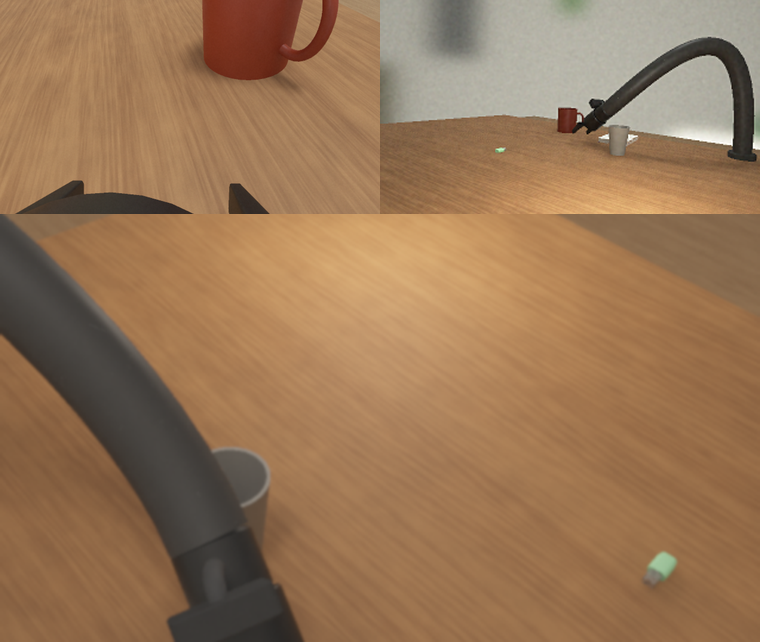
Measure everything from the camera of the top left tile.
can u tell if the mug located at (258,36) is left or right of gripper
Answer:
For the mug located at (258,36), it's right.
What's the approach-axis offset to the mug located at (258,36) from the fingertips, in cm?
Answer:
9.1 cm more.
